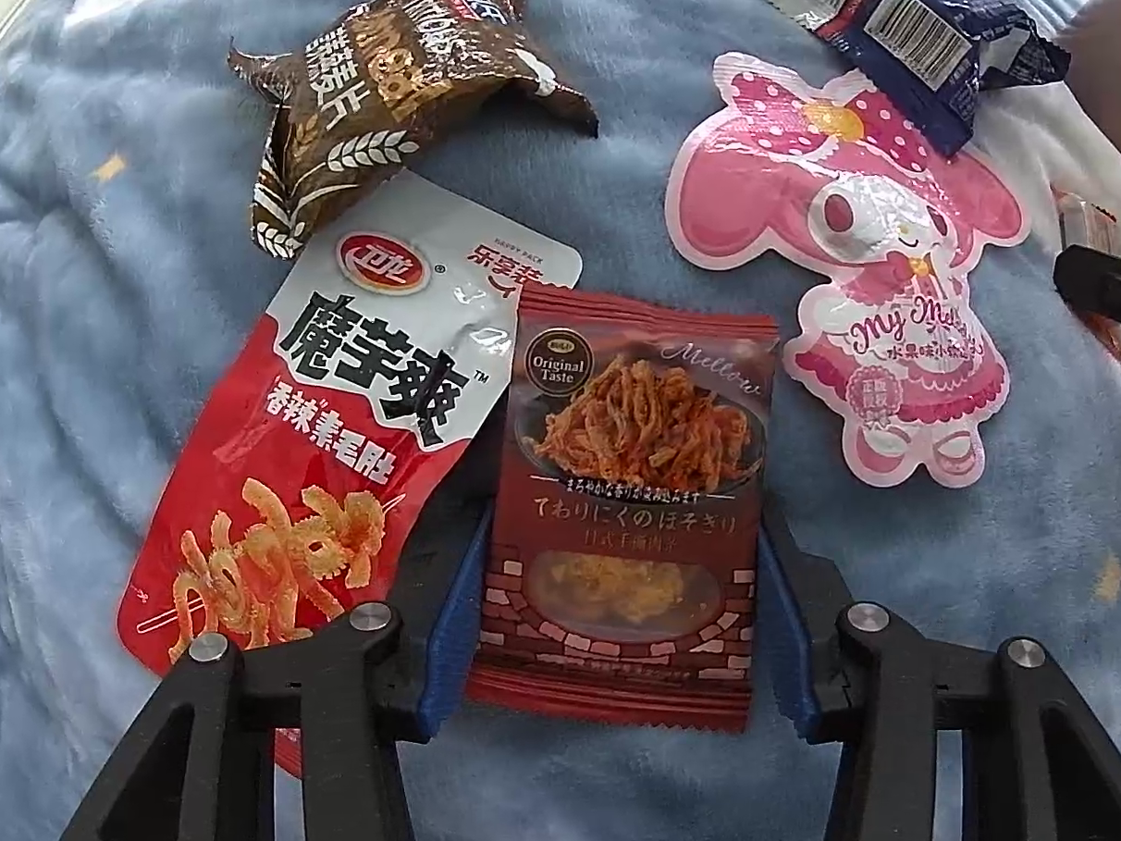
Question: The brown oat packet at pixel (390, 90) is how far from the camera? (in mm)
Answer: Around 108mm.

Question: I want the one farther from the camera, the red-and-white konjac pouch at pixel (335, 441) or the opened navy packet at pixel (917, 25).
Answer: The more distant is the opened navy packet.

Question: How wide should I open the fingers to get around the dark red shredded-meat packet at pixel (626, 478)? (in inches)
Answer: About 1.9in across.

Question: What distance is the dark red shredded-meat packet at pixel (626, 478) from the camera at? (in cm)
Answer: 10.4cm, roughly.

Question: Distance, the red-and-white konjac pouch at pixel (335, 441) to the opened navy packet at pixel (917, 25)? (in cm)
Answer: About 18.8cm.

